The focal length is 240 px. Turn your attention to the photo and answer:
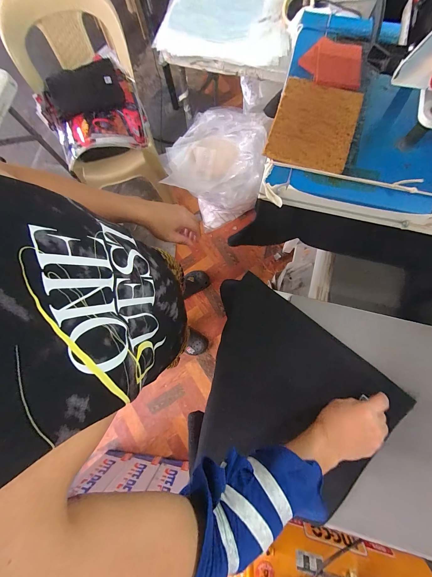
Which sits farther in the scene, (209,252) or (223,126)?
(209,252)

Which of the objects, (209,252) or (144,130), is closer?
(144,130)

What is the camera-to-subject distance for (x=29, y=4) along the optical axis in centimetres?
90.4

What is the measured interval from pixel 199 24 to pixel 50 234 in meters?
1.06

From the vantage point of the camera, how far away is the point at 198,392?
133.4 centimetres

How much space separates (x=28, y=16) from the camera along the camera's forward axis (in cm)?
91.3

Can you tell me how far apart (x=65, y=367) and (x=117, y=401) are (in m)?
0.07

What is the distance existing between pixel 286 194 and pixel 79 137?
104.3cm

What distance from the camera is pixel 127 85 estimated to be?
1079 mm

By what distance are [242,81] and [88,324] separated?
67.05 inches

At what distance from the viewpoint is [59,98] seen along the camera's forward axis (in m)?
1.03

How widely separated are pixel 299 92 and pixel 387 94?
163 millimetres

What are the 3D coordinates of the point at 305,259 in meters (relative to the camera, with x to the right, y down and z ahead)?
(0.371, -0.119, 1.005)

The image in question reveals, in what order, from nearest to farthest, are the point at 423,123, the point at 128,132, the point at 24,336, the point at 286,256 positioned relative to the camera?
the point at 24,336, the point at 423,123, the point at 128,132, the point at 286,256

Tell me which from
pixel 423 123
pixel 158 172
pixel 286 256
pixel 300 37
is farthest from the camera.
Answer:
pixel 286 256

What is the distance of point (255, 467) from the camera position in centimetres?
32.8

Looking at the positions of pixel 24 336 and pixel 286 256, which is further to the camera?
pixel 286 256

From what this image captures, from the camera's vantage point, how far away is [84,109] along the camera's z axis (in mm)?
1051

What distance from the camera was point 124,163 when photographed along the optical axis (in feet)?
3.79

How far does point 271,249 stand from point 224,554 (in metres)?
1.33

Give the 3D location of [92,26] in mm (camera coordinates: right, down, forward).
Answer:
(-498, -1057, 977)

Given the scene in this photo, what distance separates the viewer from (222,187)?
43.96 inches

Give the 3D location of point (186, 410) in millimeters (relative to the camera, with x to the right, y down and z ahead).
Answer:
(-165, 678, 1343)
